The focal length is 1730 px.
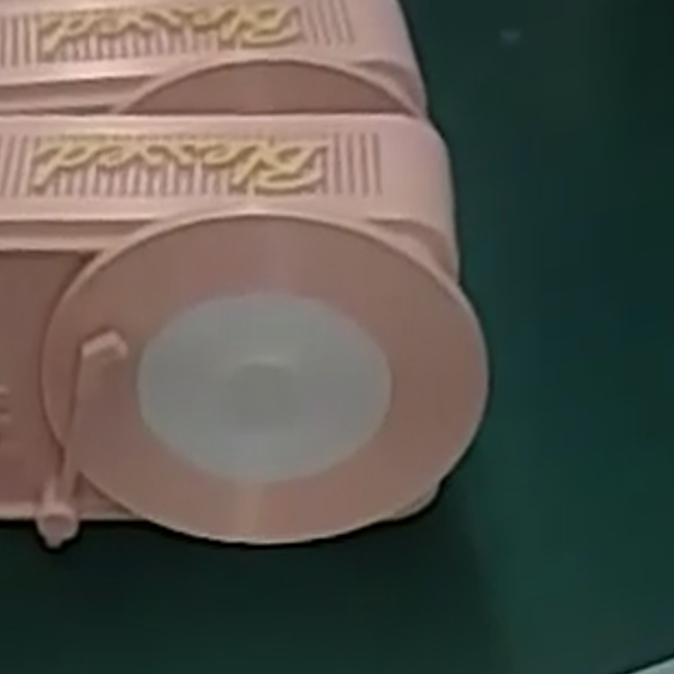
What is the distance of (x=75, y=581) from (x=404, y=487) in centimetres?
9.4

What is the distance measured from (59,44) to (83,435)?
0.102m

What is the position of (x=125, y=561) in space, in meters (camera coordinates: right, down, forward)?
(-0.056, 0.060, 0.454)

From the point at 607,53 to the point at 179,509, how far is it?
0.279 m

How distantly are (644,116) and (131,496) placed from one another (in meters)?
0.274

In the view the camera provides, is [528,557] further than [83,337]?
Yes

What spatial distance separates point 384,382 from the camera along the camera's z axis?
0.405 metres

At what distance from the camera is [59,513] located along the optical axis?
1.386 feet

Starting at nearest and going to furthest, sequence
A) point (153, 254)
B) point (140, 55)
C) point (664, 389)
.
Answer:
1. point (153, 254)
2. point (140, 55)
3. point (664, 389)

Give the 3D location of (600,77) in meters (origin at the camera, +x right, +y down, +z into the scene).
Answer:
(0.093, -0.092, 0.627)

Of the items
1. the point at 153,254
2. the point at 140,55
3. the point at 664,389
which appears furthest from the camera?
the point at 664,389

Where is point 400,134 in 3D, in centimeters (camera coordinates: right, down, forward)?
(1.5, -4.7, 40.7)

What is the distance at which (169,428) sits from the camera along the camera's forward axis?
40.8 cm

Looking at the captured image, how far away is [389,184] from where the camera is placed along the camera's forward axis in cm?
39.5

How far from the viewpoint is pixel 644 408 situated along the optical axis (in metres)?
0.609

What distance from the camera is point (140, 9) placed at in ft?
1.484

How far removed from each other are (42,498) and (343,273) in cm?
10.6

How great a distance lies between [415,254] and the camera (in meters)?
0.383

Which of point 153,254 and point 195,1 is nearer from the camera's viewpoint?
point 153,254

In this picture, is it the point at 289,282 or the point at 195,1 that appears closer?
the point at 289,282

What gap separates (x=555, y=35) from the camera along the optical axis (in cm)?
64.1

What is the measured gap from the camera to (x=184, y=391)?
0.402 meters

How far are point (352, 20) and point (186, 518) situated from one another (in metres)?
0.133
